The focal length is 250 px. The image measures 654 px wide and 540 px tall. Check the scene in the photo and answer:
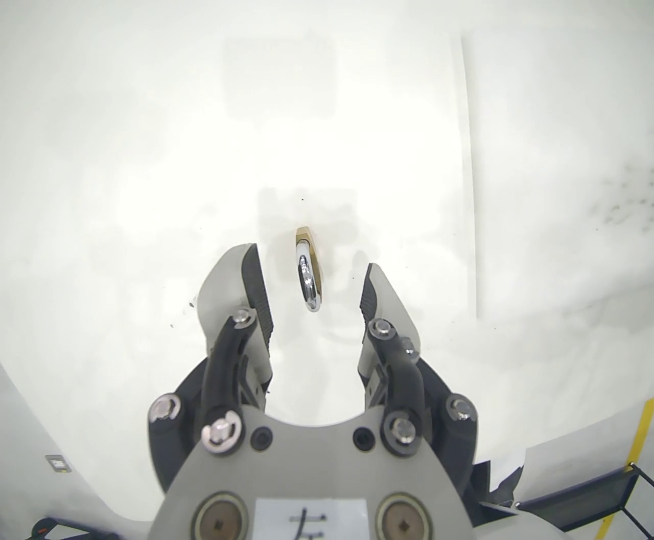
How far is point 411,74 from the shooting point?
142 mm

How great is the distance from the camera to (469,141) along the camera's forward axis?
0.503 feet

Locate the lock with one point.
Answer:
[307, 277]

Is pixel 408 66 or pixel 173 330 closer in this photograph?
pixel 408 66

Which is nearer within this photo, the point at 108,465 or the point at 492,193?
the point at 492,193

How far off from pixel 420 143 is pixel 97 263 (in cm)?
23.9

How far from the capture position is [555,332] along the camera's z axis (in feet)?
0.650

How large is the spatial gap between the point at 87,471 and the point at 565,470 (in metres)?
2.119

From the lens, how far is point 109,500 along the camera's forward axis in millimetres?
255

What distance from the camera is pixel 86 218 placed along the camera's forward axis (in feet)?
0.528

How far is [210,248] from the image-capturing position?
0.170m

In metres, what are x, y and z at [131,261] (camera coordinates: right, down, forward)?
(-0.134, -0.006, 0.171)

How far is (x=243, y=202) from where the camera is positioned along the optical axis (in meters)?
0.162

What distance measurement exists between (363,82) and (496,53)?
86 mm

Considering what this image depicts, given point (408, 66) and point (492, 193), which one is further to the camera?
point (492, 193)

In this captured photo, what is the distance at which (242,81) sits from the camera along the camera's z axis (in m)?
0.141

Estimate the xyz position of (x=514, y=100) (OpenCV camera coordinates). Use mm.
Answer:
(126, -109, 146)

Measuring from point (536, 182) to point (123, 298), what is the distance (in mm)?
310
